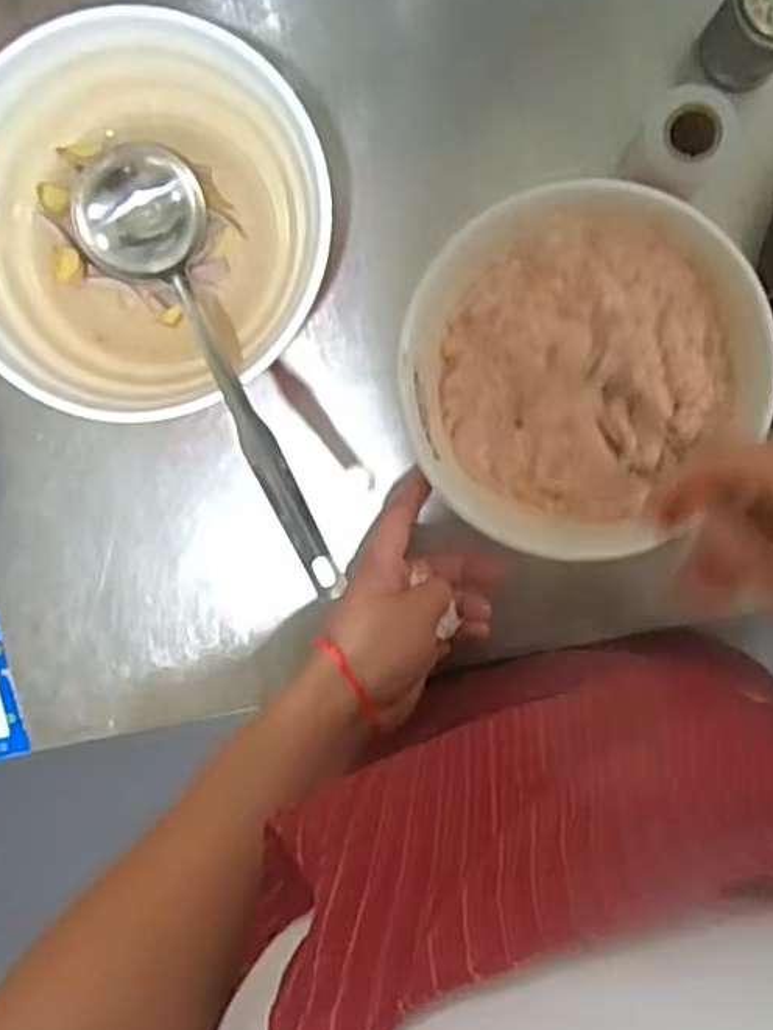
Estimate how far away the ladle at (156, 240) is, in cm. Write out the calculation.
Opposite edges: (156, 144), (319, 594)
Physical size ≈ 26.0 cm
Apparent size = √((319 - 156)² + (594 - 144)²) = 479 px
Focal length ≈ 900 px
Depth = focal length × physical size / apparent size = 900 × 26.0 / 479 = 48.9 cm
